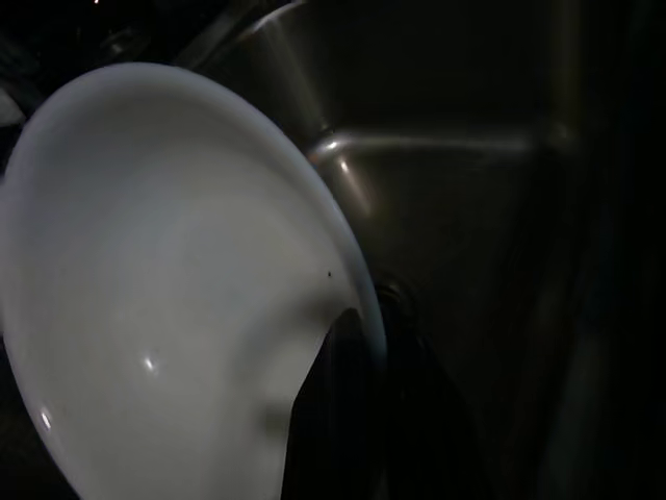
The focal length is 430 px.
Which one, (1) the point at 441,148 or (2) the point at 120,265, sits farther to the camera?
(1) the point at 441,148

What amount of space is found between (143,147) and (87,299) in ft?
0.209

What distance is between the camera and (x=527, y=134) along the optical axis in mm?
419

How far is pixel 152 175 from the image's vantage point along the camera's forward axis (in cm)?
12.8

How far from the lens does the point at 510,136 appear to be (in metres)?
0.429

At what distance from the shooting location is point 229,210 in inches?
5.01

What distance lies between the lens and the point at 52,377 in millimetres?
148

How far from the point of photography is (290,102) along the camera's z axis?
50.0 cm

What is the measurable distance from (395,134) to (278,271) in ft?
1.356

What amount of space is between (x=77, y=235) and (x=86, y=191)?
0.057 ft

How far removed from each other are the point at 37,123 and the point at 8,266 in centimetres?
5.4

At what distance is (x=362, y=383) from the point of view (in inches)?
2.94

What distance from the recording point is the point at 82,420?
14.8cm

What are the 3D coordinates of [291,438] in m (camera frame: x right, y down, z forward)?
(-0.008, 0.032, 0.072)

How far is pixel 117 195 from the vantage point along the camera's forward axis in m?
0.135

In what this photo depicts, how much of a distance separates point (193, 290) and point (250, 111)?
0.269 feet

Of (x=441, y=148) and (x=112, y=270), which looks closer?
(x=112, y=270)

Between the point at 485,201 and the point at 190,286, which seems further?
the point at 485,201

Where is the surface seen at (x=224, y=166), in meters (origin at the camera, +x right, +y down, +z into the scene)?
(-0.031, -0.023, 0.115)

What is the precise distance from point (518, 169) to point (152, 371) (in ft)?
1.252

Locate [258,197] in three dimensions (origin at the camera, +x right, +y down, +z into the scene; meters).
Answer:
(-0.021, -0.015, 0.117)
